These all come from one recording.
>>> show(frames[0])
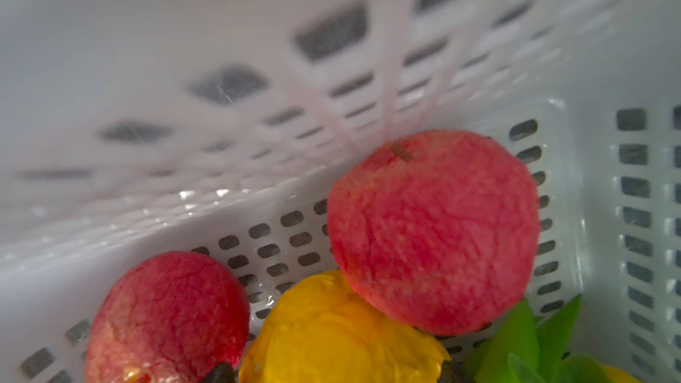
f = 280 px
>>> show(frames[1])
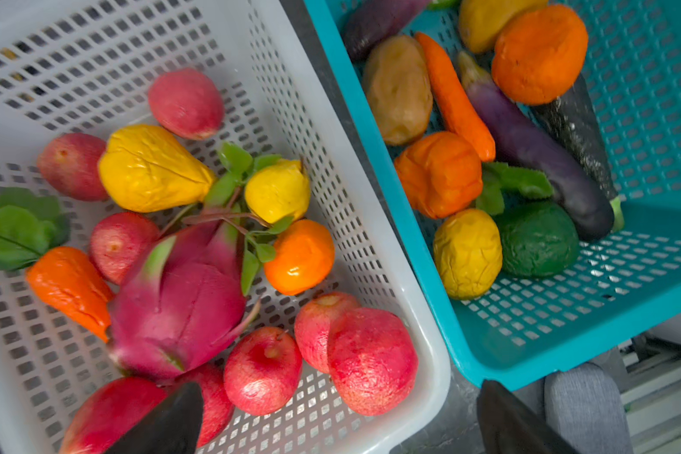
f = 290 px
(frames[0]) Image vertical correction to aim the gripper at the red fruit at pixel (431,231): up
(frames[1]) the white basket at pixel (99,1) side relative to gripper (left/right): left
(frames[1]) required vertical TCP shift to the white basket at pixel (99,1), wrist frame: 13 centimeters up
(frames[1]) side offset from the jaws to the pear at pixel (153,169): 14 centimeters to the left
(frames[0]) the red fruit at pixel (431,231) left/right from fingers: 2 centimeters to the right
